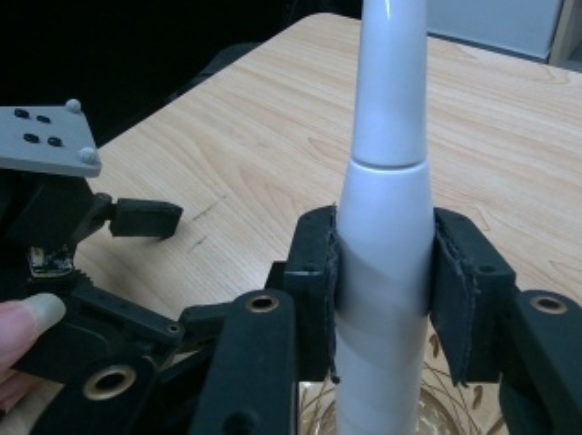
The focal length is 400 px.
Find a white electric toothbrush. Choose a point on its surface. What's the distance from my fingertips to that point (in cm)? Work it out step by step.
Where the fingertips would meet: at (377, 237), depth ≈ 11.2 cm
White electric toothbrush: at (386, 206), depth ≈ 8.2 cm
Ahead = object depth - fingertip depth = 8.2 - 11.2 = -3.0 cm
Right of the fingertips ≈ -0.1 cm
Down from the fingertips ≈ -0.8 cm
Distance = sqrt(ahead^2 + right^2 + down^2) = sqrt((-3.0)^2 + (-0.1)^2 + (-0.8)^2) = 3.1 cm
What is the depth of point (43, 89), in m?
1.063
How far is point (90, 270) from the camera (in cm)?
26.3
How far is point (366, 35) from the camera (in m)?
0.077
